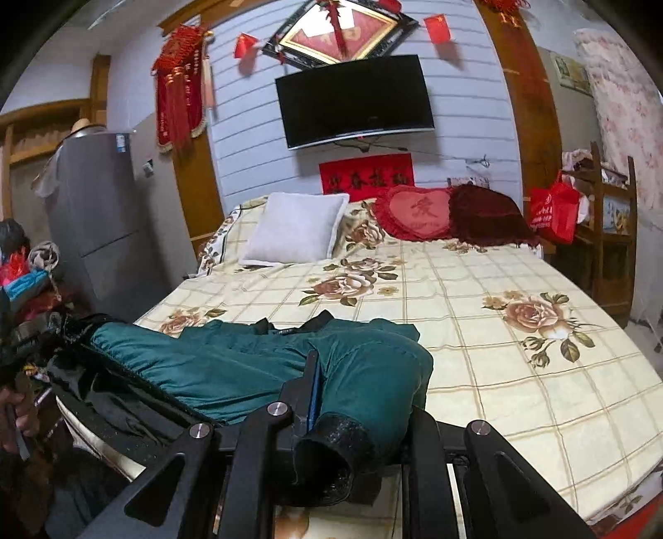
camera to the point at (443, 177) distance pls
Give it in cm. Answer in a sentence.
The point at (443, 177) sits 115.1 cm from the camera.
Distance of the point at (226, 183) from the lens in cm? Answer in a sentence.
The range from the camera to the point at (226, 183) is 135.7 cm.
Range to the point at (537, 411) in cm? Answer in a sentence.
The point at (537, 411) has a depth from the camera of 23.6 cm.
How much distance lies between the point at (226, 183) and the point at (441, 144), point to point in cm? Answer in a sentence.
The straight-line distance between the point at (226, 183) and the point at (441, 144) is 125.0 cm.
How far away does the point at (160, 476) sit from the point where this was shot in cm? Answer in a sentence.
The z-distance from the camera to the point at (160, 476) is 4.3 cm.
